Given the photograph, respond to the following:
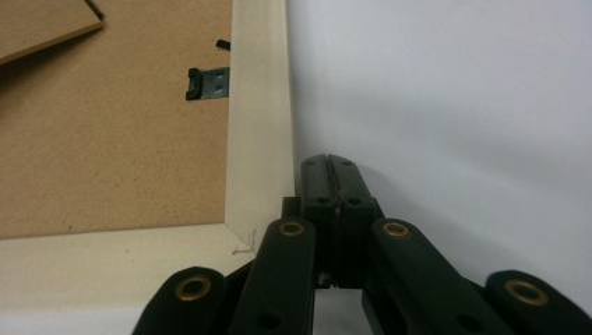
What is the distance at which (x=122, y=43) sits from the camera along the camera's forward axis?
0.620 ft

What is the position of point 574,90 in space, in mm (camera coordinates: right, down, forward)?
(141, -39, 152)

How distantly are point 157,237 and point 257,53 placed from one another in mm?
110

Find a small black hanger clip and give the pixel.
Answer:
(207,83)

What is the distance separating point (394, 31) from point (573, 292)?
5.94 inches

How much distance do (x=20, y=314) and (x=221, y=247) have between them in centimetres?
8.8

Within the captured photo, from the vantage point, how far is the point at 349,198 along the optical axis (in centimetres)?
8.1

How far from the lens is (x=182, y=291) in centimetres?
5.7

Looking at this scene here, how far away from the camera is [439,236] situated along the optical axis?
0.135m

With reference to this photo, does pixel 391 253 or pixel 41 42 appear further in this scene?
pixel 41 42

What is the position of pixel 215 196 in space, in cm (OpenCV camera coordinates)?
(-3.8, 1.3, 14.4)

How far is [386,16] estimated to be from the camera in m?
0.180

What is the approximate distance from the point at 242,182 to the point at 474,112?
0.120 meters

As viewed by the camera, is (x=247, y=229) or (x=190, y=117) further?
(x=190, y=117)

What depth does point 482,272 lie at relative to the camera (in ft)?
0.421

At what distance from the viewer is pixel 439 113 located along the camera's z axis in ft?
0.502

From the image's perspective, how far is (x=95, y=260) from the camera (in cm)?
13.5

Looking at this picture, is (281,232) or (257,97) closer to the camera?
(281,232)
